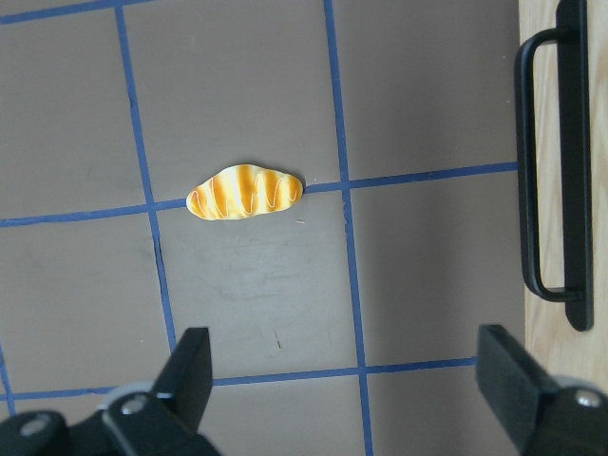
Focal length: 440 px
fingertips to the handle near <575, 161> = 17.1 cm right, then 5.1 cm up, then 17.2 cm forward
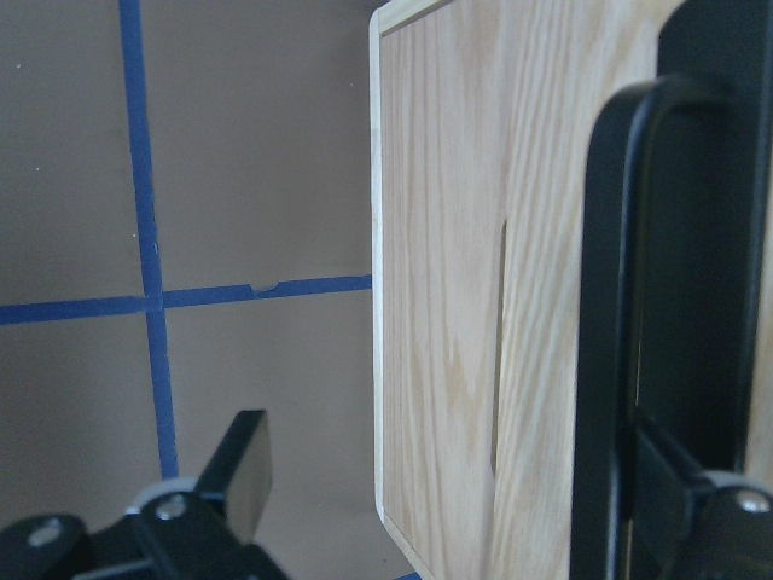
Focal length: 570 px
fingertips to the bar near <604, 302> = 3.5 cm right, then 4.2 cm up, then 2.5 cm back
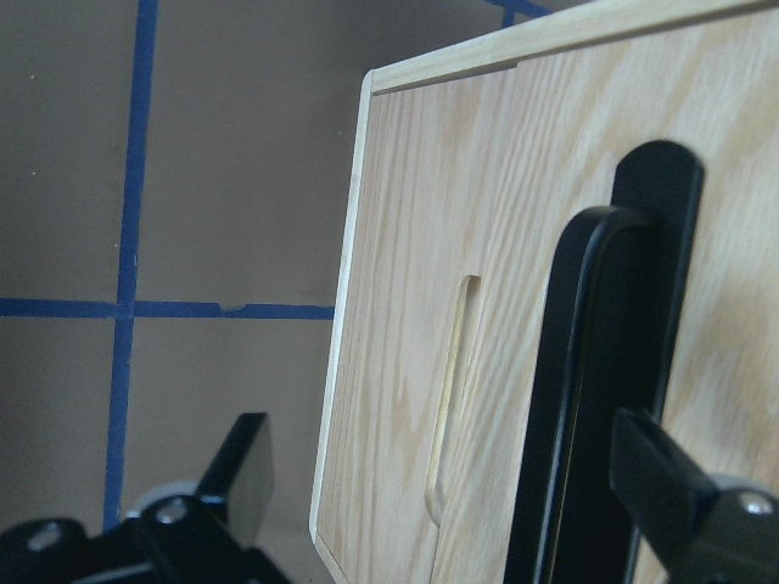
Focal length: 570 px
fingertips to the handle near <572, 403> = 3.5 cm right, then 0.9 cm up, then 0.3 cm back
